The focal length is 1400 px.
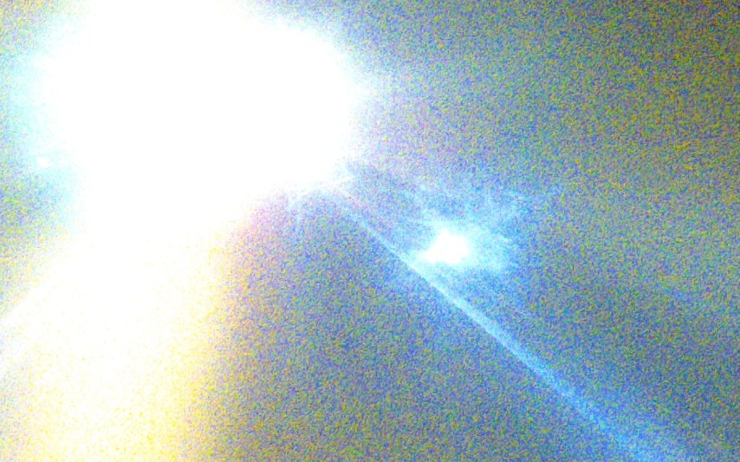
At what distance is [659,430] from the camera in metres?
7.18

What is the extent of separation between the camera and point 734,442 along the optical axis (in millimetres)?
6941

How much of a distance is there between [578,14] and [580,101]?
2.98ft

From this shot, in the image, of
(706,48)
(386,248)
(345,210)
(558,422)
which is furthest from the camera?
(345,210)

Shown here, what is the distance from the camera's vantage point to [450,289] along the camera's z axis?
13508mm

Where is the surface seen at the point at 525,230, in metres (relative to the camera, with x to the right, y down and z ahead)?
(1.98, -0.02, 18.11)

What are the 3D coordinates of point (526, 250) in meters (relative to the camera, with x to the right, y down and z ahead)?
(1.73, 0.21, 15.85)

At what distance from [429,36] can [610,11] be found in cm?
1250

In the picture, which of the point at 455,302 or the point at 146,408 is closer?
the point at 146,408

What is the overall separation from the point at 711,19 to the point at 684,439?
464 centimetres

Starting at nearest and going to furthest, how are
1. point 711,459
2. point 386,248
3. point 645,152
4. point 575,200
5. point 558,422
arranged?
point 711,459 → point 558,422 → point 645,152 → point 575,200 → point 386,248

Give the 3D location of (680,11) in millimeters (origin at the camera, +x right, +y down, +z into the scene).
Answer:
(2594, -1754, 11836)

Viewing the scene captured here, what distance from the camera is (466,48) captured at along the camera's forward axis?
22.4 m

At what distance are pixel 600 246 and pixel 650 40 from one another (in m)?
2.06

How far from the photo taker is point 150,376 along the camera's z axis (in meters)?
8.71

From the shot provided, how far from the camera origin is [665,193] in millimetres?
12117

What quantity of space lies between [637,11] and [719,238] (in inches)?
103

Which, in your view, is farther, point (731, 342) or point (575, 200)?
point (575, 200)

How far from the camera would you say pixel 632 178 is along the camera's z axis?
1282cm

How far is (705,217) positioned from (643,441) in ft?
13.0

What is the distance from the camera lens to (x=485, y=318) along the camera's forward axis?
11.4 metres

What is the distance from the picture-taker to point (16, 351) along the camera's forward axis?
30.7 ft

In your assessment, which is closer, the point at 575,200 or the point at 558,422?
the point at 558,422
